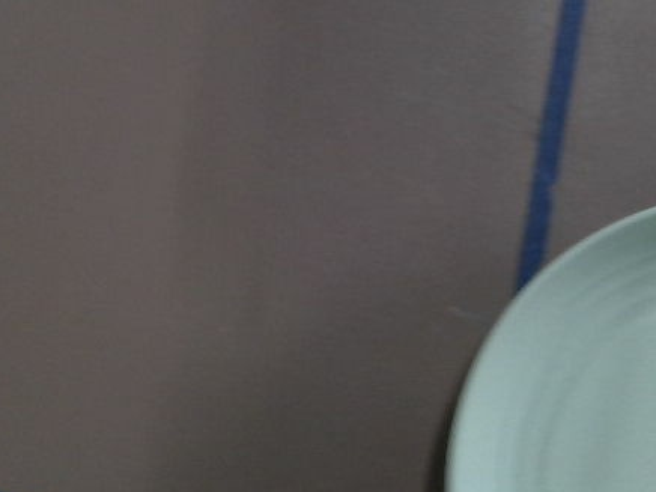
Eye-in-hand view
Looking at this photo, what's the depth of the point at 330,343 in m? Digits only.
0.292
Depth reading at the point at 295,379 in m? Digits only.
0.293
What's the range from the camera to the point at 531,8 in m? Digits only.
0.297
Say the depth of the point at 394,211. (in m) Digits only.
0.295
Depth estimate for the point at 47,307, please. (in m) Digits only.
0.315
What depth does the camera see the point at 134,229 at in m? Digits only.
0.313
depth of the point at 342,221
(in m) Digits only.
0.298
I'm wondering how far the point at 342,221 is from the point at 295,379. (in m) Digits only.
0.070
